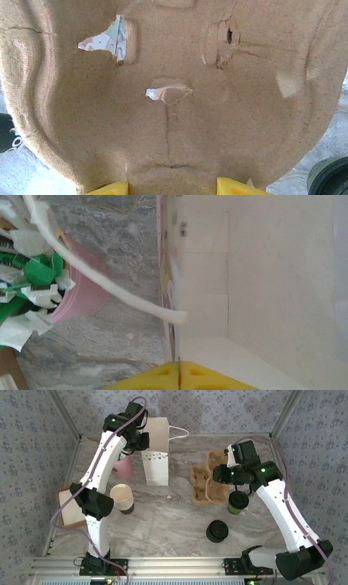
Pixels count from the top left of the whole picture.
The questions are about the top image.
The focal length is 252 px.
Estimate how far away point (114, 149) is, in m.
0.090
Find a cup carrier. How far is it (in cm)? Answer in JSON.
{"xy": [176, 72], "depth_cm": 11.2}
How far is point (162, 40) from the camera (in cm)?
11.0
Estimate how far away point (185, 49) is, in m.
0.110
